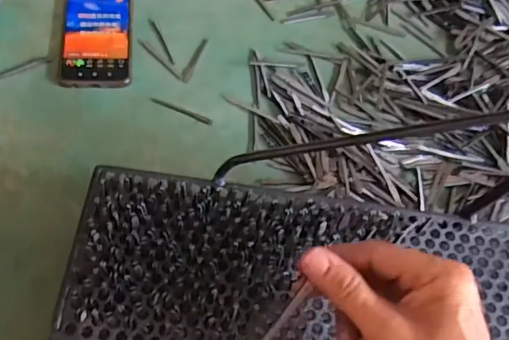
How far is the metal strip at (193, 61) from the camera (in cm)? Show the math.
Opposite edges: (204, 38), (183, 82)
Real size ≈ 5.4 cm
Apparent size = √((204 − 183)² + (82 − 38)²) = 49 px
Focal length ≈ 500 px
Distance from the camera = focal length × real size / apparent size = 500 × 5.4 / 49 = 55.1 cm
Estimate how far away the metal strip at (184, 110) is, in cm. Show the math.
Opposite edges: (150, 97), (212, 123)
Real size ≈ 7.0 cm
Apparent size = √((212 − 150)² + (123 − 97)²) = 67 px
Distance from the camera = focal length × real size / apparent size = 500 × 7.0 / 67 = 52.2 cm
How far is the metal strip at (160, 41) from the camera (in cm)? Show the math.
Opposite edges: (149, 18), (174, 64)
Real size ≈ 5.8 cm
Apparent size = √((174 − 149)² + (64 − 18)²) = 52 px
Distance from the camera = focal length × real size / apparent size = 500 × 5.8 / 52 = 55.8 cm
